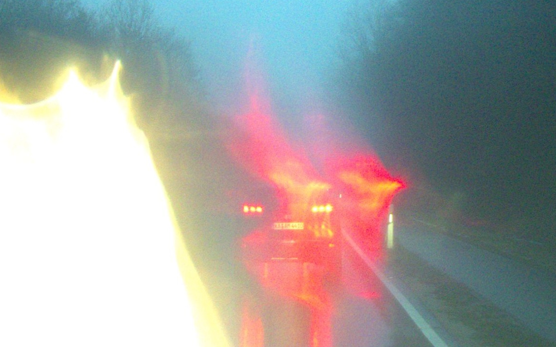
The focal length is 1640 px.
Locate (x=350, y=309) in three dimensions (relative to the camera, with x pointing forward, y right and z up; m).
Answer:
(25.45, 1.12, -2.10)

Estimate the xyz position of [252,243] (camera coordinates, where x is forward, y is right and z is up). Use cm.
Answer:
(2541, -39, -108)

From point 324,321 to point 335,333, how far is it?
0.90ft

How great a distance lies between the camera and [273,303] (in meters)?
25.5

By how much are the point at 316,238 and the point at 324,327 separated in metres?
1.38

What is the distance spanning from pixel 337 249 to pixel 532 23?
25.0 meters

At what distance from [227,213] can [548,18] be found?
2535 centimetres

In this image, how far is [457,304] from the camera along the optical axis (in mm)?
21660

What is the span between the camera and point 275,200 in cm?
2544

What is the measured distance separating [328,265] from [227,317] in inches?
68.8

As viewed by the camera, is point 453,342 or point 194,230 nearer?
point 453,342

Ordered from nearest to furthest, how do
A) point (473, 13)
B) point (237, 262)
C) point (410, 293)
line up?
1. point (410, 293)
2. point (237, 262)
3. point (473, 13)

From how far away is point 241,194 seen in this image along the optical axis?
25503 millimetres

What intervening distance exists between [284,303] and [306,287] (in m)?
0.43

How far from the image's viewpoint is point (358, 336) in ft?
83.5

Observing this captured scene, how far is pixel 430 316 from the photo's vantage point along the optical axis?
18617 millimetres

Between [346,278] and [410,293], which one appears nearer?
[410,293]

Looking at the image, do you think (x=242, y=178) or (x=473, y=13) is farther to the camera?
(x=473, y=13)

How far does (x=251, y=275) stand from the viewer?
2540 centimetres

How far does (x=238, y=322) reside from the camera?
25401 millimetres

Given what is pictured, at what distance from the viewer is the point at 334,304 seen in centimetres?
2535

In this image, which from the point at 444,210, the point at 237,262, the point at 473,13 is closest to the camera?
the point at 237,262

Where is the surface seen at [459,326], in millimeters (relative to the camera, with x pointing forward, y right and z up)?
(18133, 2010, -1687)
